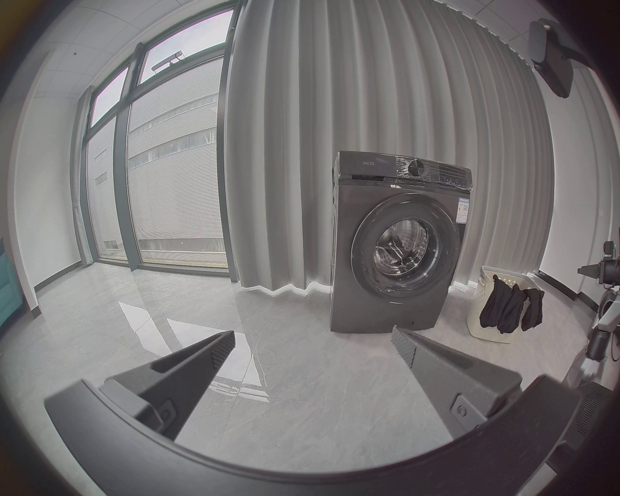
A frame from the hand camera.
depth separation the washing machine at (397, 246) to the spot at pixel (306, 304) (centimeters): 34
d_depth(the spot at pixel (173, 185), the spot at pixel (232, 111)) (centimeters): 44
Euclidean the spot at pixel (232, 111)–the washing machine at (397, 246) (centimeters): 122
